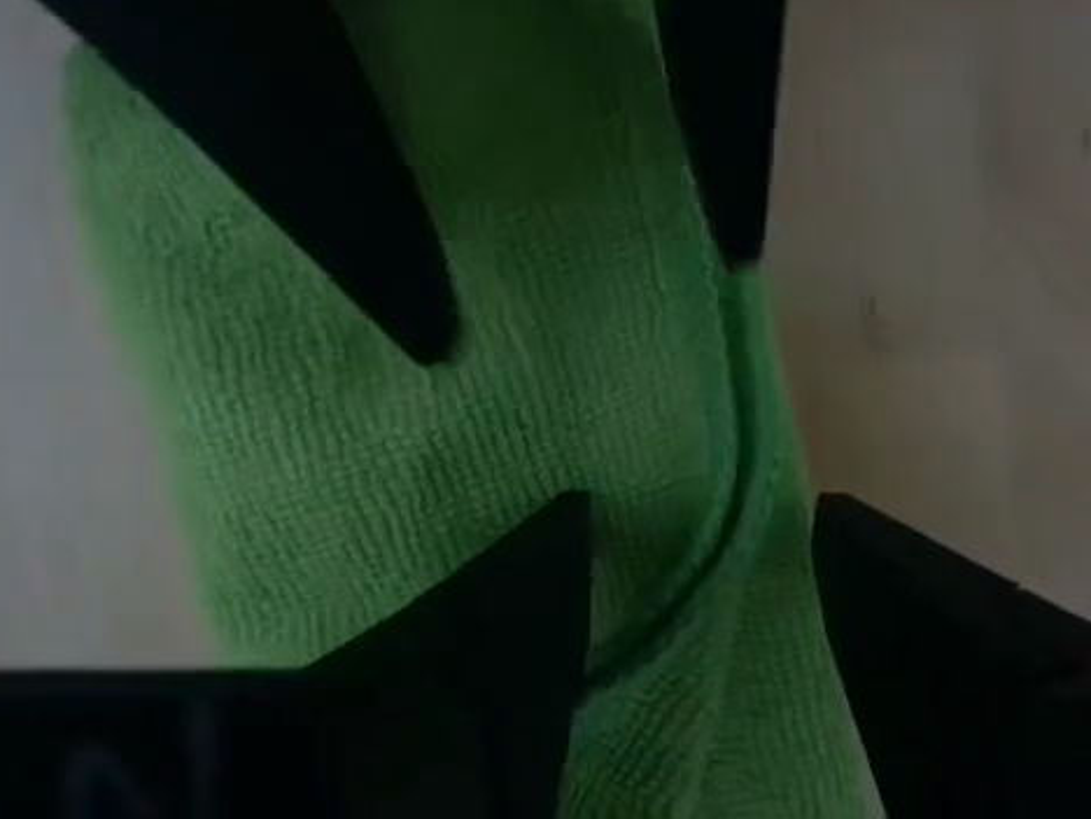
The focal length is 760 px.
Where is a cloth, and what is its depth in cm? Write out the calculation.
Location: (360, 460)
Opposite edges: (177, 490), (774, 360)
Apparent span = √((774 - 177)² + (490 - 360)²) = 611 px
True span ≈ 10.9 cm
Depth = focal length × true span / apparent span = 760 × 10.9 / 611 = 13.6 cm
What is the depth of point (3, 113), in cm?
14.2
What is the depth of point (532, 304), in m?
0.122
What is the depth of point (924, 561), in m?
0.082
